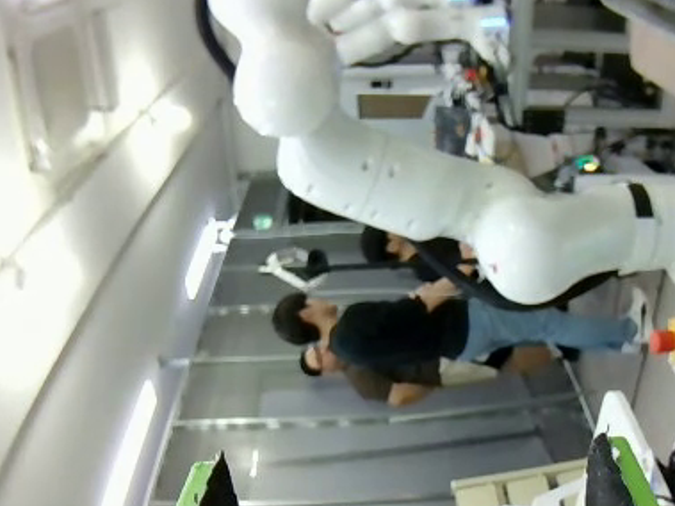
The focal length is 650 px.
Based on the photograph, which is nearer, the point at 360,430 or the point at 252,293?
the point at 360,430

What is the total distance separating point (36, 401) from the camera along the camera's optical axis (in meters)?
2.333

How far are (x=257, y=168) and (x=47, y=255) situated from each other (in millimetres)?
3062

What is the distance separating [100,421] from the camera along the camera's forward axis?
284.2cm

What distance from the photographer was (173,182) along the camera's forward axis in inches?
158.48

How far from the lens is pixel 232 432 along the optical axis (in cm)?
417.4

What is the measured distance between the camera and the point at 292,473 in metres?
4.036

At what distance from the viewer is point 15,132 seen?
2.280 metres

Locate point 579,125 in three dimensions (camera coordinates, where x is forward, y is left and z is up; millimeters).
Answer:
(2270, -890, 482)

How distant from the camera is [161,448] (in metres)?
3.485

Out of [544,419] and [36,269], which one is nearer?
[36,269]

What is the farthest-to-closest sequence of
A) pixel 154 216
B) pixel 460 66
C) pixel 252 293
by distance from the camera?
pixel 252 293, pixel 154 216, pixel 460 66

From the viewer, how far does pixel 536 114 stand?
221.2 cm

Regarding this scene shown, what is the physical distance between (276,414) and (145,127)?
2060mm

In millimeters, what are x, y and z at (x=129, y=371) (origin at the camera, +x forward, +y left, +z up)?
(3229, 1089, -601)

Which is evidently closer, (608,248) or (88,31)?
(608,248)

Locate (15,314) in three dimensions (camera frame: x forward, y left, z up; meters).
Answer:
(2.222, 1.208, -0.213)

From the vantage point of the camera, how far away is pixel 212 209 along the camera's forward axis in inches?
188.99

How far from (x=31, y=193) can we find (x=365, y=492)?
2748 millimetres

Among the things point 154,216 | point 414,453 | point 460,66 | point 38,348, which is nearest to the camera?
point 38,348

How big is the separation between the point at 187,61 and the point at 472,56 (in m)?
2.431

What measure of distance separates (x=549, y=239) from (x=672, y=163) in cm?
210.3

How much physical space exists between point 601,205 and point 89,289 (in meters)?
2.553
